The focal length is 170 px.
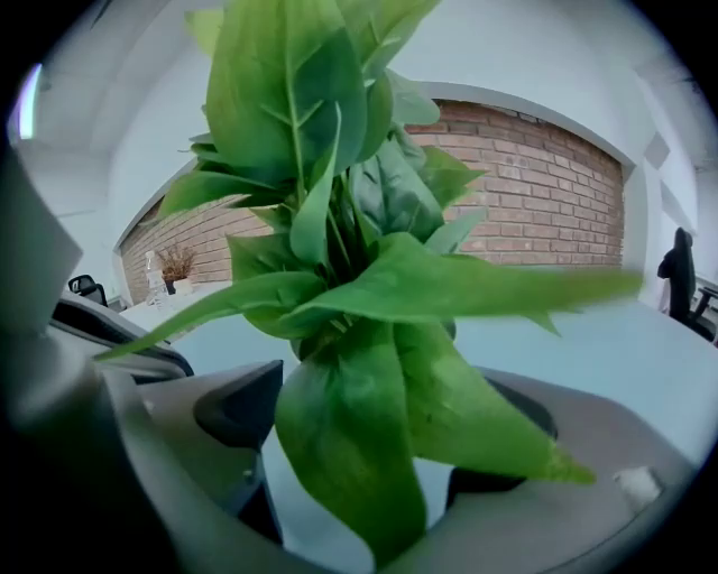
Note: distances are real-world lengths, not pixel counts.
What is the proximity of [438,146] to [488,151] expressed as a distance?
204mm

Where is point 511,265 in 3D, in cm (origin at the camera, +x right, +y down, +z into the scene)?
(60.8, -7.9, 55.7)

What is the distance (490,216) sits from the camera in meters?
0.52

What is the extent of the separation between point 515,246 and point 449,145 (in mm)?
466

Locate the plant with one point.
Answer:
[338, 259]

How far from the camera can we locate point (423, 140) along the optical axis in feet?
1.58

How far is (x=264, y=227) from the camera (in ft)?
2.16

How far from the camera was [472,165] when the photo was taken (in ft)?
1.57

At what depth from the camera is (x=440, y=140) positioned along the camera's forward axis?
1.545ft

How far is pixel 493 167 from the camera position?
0.47m

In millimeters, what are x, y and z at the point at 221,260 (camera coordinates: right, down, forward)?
(-737, -126, 740)

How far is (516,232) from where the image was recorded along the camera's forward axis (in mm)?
518

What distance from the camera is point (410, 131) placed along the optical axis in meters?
0.48
